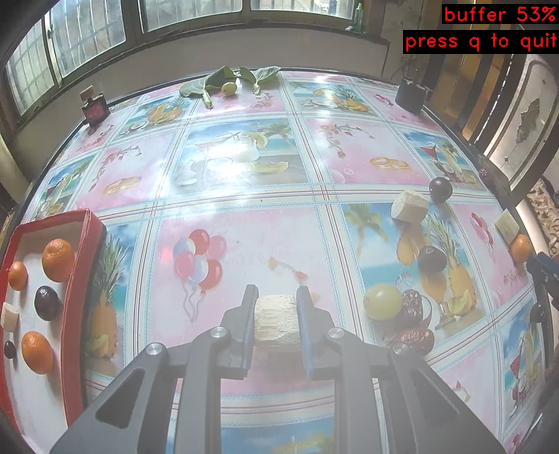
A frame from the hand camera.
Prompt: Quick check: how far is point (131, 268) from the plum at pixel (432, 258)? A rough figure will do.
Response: 23 cm

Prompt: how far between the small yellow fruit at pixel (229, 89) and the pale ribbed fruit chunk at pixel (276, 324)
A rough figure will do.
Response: 34 cm

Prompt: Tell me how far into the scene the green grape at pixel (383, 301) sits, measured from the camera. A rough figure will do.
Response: 11 cm

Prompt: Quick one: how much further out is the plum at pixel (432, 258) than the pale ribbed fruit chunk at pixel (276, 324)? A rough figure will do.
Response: 4 cm

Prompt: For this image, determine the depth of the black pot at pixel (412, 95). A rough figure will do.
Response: 28 cm

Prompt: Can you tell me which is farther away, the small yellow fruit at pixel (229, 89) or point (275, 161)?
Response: the small yellow fruit at pixel (229, 89)

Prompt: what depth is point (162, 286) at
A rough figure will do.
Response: 13 cm

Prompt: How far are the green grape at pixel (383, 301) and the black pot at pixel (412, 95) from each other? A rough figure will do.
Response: 40 cm

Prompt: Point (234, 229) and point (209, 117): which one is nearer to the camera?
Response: point (234, 229)

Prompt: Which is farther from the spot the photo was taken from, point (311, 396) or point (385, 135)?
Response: point (385, 135)

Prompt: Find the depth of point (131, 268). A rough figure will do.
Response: 14 cm

